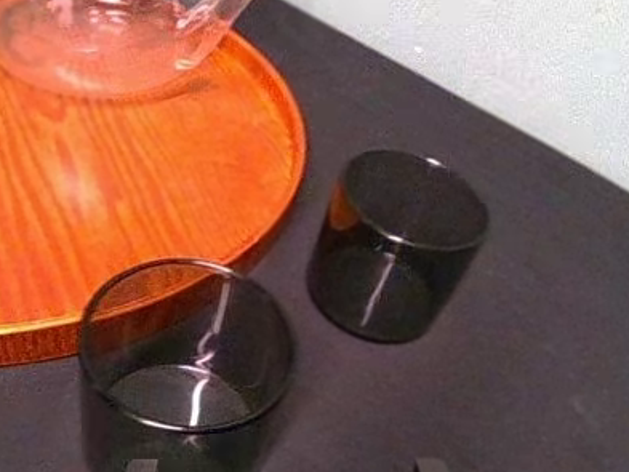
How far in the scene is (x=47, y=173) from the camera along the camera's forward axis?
307 mm

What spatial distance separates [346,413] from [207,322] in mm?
68

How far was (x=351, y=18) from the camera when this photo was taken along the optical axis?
53.0 cm

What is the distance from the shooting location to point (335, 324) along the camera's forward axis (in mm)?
284

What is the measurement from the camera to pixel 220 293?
0.723 feet

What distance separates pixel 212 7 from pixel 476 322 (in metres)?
0.212

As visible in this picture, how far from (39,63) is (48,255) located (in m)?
0.127

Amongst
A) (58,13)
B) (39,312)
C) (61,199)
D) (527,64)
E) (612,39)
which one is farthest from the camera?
(527,64)

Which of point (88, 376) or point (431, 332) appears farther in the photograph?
point (431, 332)

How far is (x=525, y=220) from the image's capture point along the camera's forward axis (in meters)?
0.386

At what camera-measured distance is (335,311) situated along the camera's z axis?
0.919 feet

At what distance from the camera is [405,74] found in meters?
0.496

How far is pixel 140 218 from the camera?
29.9cm

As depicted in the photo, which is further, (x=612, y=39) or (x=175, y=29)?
(x=612, y=39)

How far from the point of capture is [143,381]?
234 mm

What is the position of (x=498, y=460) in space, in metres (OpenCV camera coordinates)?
(0.073, 0.090, 0.250)

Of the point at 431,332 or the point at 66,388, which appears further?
the point at 431,332

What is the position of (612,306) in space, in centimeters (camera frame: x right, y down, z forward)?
(15.7, 3.8, 34.3)

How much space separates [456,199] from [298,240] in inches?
3.16

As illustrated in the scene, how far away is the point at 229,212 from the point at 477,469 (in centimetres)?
16.6

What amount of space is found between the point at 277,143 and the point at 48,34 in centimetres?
13.6

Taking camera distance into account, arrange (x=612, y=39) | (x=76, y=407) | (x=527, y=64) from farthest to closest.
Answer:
(x=527, y=64) → (x=612, y=39) → (x=76, y=407)

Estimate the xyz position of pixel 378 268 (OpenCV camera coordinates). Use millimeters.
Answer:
(25, 13, 256)
